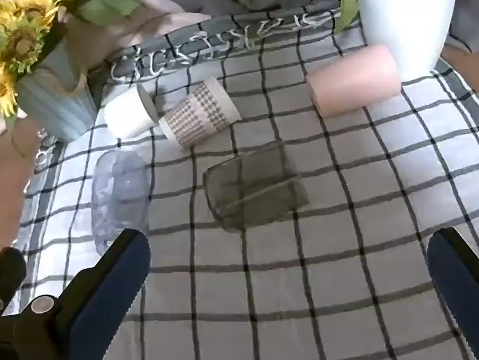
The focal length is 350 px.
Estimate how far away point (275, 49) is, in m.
0.57
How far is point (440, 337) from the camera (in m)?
0.25
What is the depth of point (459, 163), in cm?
36.4
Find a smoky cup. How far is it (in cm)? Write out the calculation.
Location: (255, 193)
Endpoints: (209, 207), (296, 171)
Size in the image = sqrt((296 - 209)^2 + (207 - 171)^2) = 94 px
Real size: about 10.6 cm
Distance from the camera = focal length * real size / size in the image = 350 * 10.6 / 94 = 39.5 cm
